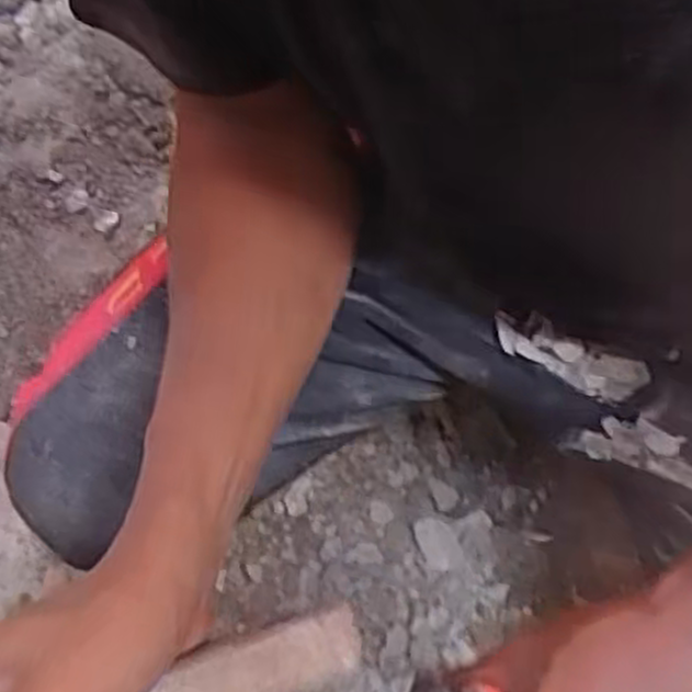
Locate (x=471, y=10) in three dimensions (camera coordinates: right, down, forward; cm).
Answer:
(3.4, -9.2, 24.2)

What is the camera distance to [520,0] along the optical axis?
234 mm

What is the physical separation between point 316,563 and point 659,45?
21.54 inches

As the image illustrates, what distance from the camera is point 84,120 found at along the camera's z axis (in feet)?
2.841

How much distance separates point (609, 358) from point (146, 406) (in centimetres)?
27.9

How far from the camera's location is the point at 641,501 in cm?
59.6

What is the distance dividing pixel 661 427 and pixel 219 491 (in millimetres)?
309

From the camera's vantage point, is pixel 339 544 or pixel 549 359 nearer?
pixel 549 359

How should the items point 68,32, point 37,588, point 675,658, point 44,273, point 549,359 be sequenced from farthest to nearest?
point 68,32
point 44,273
point 37,588
point 549,359
point 675,658

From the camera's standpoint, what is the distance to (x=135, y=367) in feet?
1.504

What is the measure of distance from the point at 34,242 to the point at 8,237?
1.08 inches

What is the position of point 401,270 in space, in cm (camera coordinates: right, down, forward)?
(3.0, -4.2, 48.3)

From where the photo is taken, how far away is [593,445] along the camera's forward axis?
21.87 inches

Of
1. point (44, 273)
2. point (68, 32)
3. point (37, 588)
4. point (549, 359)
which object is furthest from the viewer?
point (68, 32)

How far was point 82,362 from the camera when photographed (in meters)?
0.466

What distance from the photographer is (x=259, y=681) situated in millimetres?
377

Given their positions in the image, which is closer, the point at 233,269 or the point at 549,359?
the point at 233,269

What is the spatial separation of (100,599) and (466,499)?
1.548 ft

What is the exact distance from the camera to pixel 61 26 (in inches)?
36.21

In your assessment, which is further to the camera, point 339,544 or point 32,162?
point 32,162

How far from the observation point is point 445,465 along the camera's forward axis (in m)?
0.775

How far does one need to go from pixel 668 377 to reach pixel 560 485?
24.9cm

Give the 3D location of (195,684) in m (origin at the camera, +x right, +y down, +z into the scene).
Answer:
(-0.062, 0.140, 0.362)
